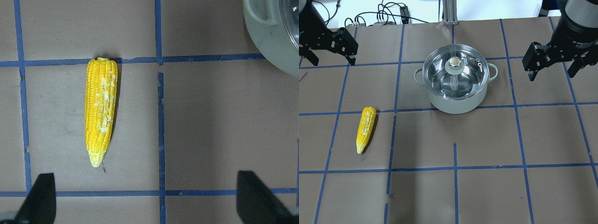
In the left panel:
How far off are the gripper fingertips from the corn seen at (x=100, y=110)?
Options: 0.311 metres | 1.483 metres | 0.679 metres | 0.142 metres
0.311 metres
